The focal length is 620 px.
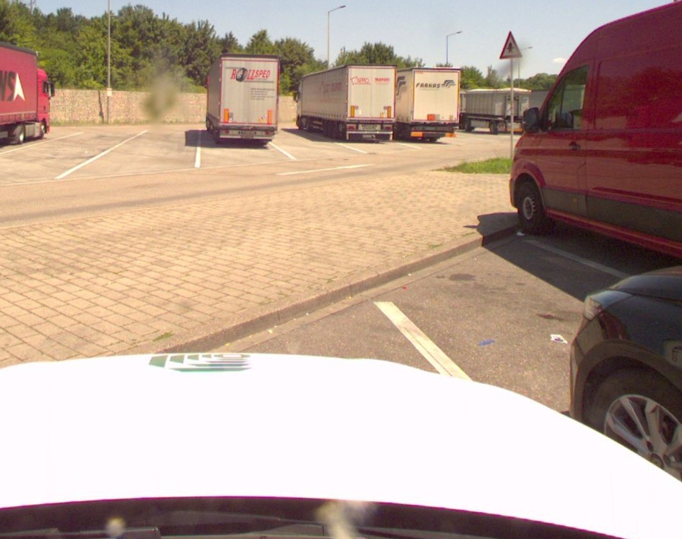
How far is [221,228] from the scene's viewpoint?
776 centimetres

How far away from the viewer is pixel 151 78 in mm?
50919

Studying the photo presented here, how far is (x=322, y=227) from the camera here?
816cm

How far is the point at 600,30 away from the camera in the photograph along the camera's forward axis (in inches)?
279

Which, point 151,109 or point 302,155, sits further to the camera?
point 151,109

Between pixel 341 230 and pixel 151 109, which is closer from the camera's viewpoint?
pixel 341 230

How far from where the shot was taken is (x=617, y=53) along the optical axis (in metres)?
6.75

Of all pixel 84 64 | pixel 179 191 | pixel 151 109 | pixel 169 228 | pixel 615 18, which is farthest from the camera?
pixel 151 109

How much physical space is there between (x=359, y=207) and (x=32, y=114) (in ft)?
68.0

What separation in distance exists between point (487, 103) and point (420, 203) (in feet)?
137

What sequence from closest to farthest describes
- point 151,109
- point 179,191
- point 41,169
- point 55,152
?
point 179,191, point 41,169, point 55,152, point 151,109

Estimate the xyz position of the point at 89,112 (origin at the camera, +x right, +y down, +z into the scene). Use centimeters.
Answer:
(-1880, -1105, 4326)

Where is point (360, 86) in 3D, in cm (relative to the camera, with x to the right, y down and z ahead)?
(93, -903, 3182)

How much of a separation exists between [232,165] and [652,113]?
14.3 meters

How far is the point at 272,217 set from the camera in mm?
8610

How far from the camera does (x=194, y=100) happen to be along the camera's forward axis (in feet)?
172

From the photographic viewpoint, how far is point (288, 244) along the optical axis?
7.04 metres

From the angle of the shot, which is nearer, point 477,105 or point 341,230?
point 341,230

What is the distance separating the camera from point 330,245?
7208mm

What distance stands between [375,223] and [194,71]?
169 feet

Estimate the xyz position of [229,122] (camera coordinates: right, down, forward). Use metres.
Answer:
(-4.71, -5.95, 25.76)

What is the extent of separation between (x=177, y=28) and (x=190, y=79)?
20.1 feet

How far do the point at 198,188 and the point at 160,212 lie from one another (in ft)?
13.6
